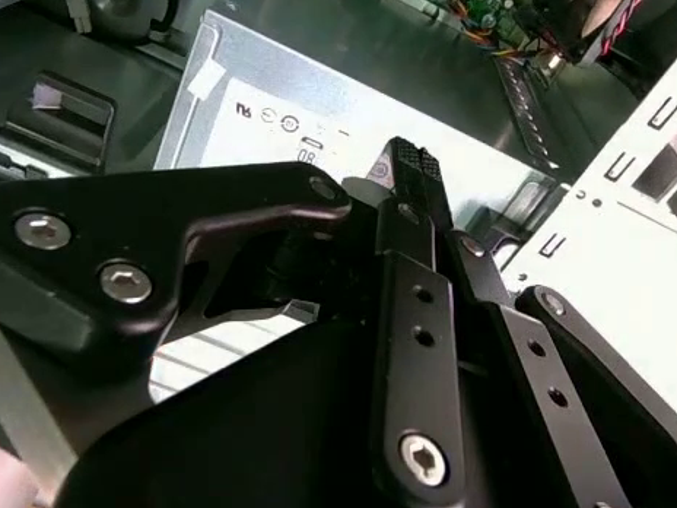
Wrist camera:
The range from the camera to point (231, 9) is 0.196 m.
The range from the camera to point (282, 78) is 0.198 m.
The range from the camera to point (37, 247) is 0.072 m.
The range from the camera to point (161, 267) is 0.078 m.
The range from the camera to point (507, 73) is 0.294 m.
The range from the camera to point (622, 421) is 0.097 m.
